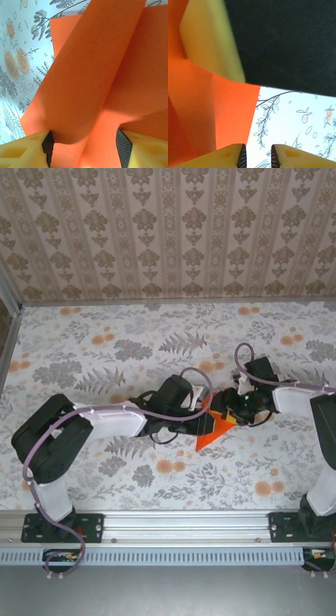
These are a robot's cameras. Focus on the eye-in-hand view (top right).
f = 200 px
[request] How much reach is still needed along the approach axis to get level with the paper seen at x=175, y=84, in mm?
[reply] About 12 millimetres
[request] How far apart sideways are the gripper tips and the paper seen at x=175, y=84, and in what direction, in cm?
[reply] 4 centimetres to the left
